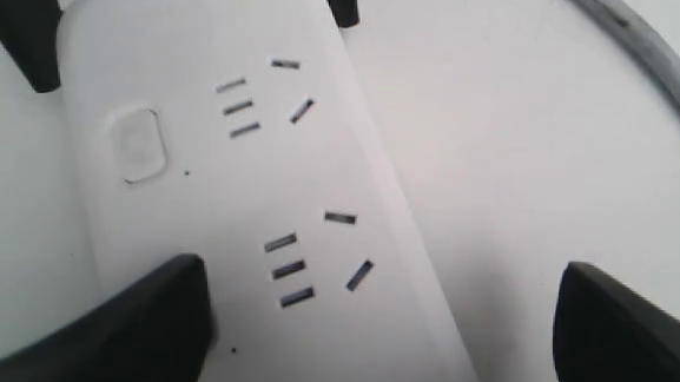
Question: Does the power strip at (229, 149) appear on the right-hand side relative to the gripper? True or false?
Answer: False

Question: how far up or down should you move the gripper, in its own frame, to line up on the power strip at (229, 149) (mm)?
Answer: 34 up

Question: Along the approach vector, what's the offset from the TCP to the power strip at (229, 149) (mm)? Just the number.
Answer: 19

